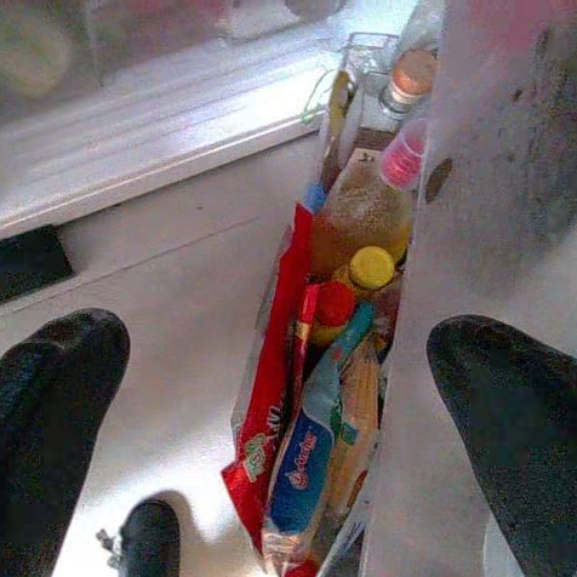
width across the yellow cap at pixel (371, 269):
1.4 inches.
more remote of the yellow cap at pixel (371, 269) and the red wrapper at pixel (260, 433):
The yellow cap.
